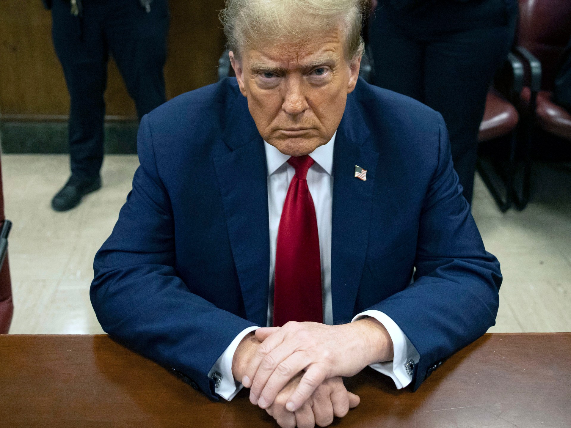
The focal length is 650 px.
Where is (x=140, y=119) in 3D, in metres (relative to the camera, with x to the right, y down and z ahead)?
(-0.79, -0.52, 3.55)

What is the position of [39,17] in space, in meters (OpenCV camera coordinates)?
(-1.34, -1.08, 3.55)

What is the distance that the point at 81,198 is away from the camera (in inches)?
136

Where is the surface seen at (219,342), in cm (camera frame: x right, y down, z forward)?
(-11, 22, 112)

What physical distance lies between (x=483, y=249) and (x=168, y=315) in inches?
25.5

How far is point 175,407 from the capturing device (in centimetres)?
101

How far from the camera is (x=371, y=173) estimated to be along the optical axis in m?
1.37

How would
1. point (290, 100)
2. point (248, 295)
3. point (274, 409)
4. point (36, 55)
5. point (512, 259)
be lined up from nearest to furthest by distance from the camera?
point (274, 409) < point (290, 100) < point (248, 295) < point (512, 259) < point (36, 55)

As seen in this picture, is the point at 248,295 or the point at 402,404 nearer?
the point at 402,404

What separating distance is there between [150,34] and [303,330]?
2.34 meters

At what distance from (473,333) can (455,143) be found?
6.08ft

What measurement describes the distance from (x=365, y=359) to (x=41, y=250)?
2.31m

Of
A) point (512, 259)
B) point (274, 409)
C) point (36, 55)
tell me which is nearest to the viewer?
point (274, 409)

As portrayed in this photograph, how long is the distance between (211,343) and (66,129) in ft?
10.1

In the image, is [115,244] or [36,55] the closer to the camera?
[115,244]

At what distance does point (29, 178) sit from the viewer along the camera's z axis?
365cm

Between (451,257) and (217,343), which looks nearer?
(217,343)

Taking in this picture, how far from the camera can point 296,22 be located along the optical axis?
1.12m

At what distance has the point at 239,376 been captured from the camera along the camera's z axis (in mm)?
1065

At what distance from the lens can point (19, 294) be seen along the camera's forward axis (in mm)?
2688

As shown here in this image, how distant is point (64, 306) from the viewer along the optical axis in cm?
262

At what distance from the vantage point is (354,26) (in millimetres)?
1204

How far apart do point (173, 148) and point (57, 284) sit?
1.65 meters
